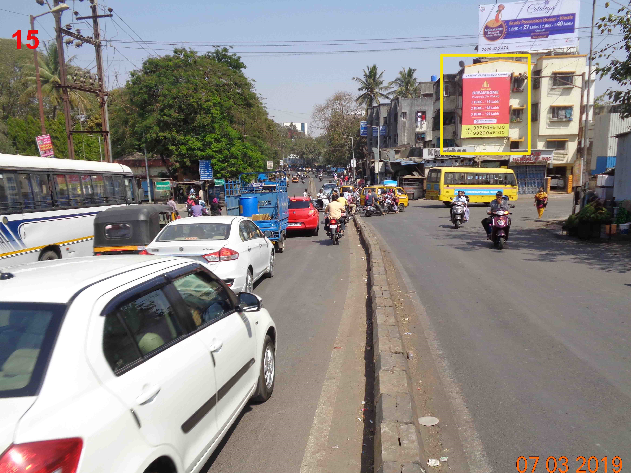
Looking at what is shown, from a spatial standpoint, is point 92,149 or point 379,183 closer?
point 92,149

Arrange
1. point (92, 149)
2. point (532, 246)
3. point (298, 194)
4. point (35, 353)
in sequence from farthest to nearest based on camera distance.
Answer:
point (298, 194), point (92, 149), point (532, 246), point (35, 353)

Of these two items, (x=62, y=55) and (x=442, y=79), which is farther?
(x=442, y=79)

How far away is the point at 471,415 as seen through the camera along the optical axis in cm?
405

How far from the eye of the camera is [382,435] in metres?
3.42

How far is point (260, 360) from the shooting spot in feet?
13.7

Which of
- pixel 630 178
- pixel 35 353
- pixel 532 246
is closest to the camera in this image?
pixel 35 353

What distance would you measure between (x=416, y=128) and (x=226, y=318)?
56.3m

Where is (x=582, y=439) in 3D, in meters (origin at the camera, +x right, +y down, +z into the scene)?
(2.04, 1.55, 3.56)

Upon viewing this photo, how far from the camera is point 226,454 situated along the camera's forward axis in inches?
142

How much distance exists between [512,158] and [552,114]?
255 inches

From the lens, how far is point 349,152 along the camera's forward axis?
73.3 meters

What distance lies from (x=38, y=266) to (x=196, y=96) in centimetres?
3668

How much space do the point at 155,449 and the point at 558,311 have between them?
20.8 feet

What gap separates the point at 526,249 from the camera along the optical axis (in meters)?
13.2

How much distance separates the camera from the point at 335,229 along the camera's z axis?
52.0 ft

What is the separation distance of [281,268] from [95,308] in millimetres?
9641

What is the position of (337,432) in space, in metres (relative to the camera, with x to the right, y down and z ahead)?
(0.19, 1.66, 3.96)

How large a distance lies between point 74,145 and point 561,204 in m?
33.9

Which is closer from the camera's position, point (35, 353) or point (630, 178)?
point (35, 353)

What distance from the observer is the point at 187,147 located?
3801 centimetres

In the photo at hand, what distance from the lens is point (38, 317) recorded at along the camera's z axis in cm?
232

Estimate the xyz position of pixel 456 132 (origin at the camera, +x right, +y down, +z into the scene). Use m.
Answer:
(14.12, -10.40, 46.61)
